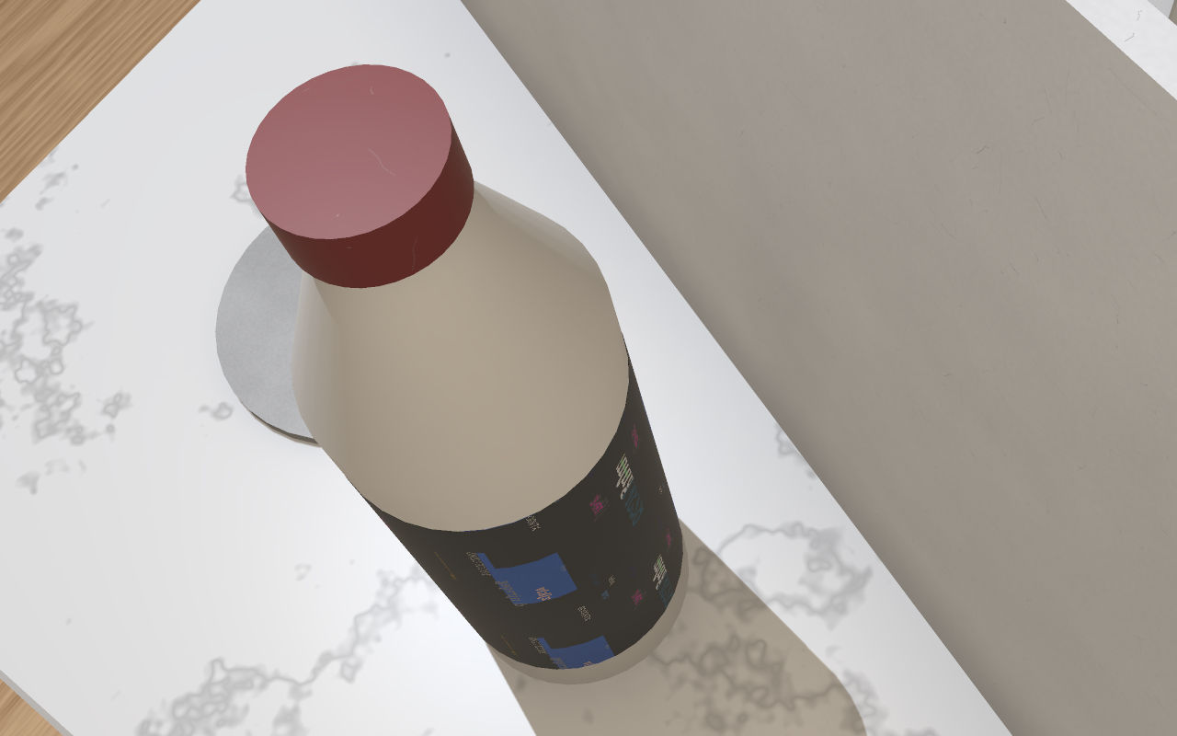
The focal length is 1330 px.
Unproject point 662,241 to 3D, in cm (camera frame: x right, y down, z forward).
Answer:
(2.0, -3.5, 36.4)

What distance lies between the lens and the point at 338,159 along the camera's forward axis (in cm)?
18.6

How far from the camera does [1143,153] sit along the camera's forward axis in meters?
0.135

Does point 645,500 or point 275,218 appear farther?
point 645,500

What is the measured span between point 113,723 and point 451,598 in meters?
0.117

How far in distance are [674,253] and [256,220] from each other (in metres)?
0.142

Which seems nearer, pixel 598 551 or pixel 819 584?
pixel 598 551

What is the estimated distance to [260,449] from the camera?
0.380 metres

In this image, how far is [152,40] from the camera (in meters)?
1.562

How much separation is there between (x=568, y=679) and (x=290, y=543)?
8.9 cm

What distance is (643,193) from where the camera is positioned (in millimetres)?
354

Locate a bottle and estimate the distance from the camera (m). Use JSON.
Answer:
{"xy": [470, 378], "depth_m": 0.209}

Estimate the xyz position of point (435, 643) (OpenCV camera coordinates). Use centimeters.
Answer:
(-4.0, 7.1, 34.5)

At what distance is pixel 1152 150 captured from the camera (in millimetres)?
133

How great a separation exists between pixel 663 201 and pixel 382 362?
0.147 meters

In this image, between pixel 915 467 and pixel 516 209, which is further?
pixel 915 467

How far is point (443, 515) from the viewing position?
0.231 meters

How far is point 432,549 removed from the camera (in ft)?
0.826
